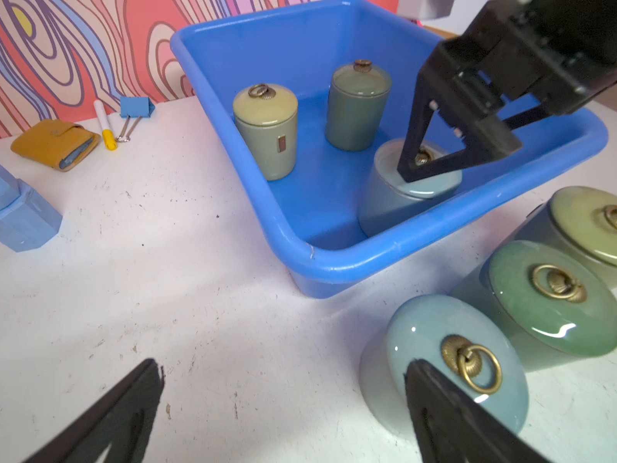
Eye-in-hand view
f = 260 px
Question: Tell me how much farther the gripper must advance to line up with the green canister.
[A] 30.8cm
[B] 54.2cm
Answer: [A] 30.8cm

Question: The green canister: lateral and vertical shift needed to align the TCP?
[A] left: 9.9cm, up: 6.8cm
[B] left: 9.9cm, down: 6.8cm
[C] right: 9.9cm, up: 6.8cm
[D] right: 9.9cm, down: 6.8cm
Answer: [C] right: 9.9cm, up: 6.8cm

